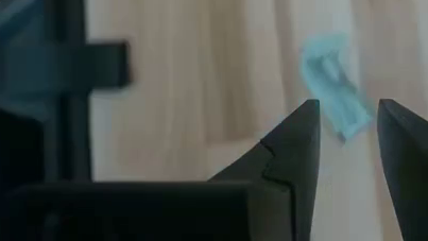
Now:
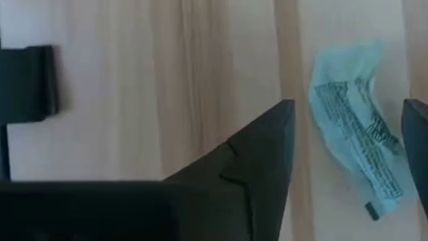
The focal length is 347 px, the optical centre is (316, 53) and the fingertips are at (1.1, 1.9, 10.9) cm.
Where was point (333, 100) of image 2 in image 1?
[316, 67]
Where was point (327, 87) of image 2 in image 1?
[312, 60]
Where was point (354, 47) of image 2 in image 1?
[325, 36]
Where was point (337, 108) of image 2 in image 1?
[318, 72]
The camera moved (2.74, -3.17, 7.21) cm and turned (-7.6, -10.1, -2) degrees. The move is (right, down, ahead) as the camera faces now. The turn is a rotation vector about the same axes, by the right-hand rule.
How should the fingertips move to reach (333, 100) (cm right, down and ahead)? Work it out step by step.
Match in image 1: (316, 67)
Lens distortion: small
Without the rotation = (316, 67) rotated by (7.6, 10.1, 2) degrees = (378, 22)
Shift in y = 22 - 100 = -78 px
Pixels from centre = 22 - 53 = -31 px
Depth = (focal length * move down - pixels from centre * move ahead) / shift = (347 * (-3.17) - (-31) * 7.21) / (-78) = (-1099.99 - (-223.51)) / (-78) = -876.48 / (-78) = 11.2 cm
Right of the camera = (x - centre x) * depth / focal length = (333 - 316) * 11.2 / 347 = 0.5 cm
Down from the camera = (y - centre y) * depth / focal length = (100 - 53) * 11.2 / 347 = 1.5 cm
Offset = (right, down, depth) - fingertips = (0.5, 1.5, 11.2) - (1.1, 1.9, 10.9) = (-0.6, -0.4, 0.3) cm
Between the fingers? yes
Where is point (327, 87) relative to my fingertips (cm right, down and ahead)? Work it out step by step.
Match in image 1: (312, 60)
Lens distortion: small
Without the rotation = (312, 60) rotated by (7.6, 10.1, 2) degrees = (375, 14)
Shift in y = 14 - 87 = -73 px
Pixels from centre = 14 - 53 = -39 px
Depth = (focal length * move down - pixels from centre * move ahead) / shift = (347 * (-3.17) - (-39) * 7.21) / (-73) = (-1099.99 - (-281.19)) / (-73) = -818.8 / (-73) = 11.2 cm
Right of the camera = (x - centre x) * depth / focal length = (327 - 316) * 11.2 / 347 = 0.4 cm
Down from the camera = (y - centre y) * depth / focal length = (87 - 53) * 11.2 / 347 = 1.1 cm
Offset = (right, down, depth) - fingertips = (0.4, 1.1, 11.2) - (1.1, 1.9, 10.9) = (-0.7, -0.8, 0.3) cm
Between the fingers? maybe
